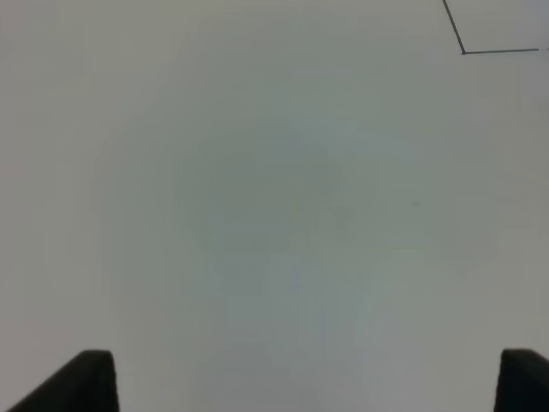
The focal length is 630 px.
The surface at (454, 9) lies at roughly 557 mm from the camera.
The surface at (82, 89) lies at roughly 488 mm from the camera.
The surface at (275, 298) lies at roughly 385 mm from the camera.
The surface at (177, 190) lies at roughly 433 mm from the camera.
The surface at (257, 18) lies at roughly 544 mm from the camera.
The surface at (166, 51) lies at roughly 515 mm from the camera.
